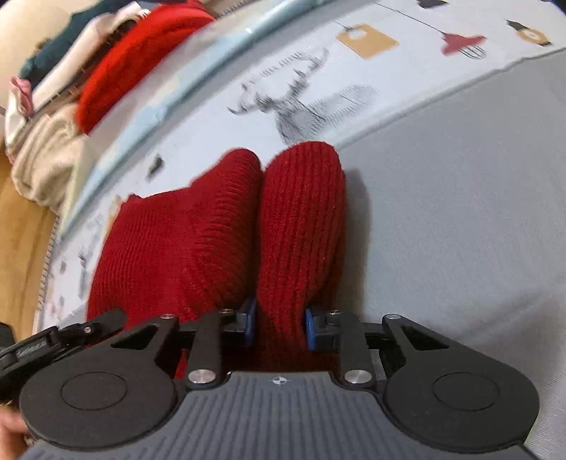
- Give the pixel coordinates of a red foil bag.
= Not in view
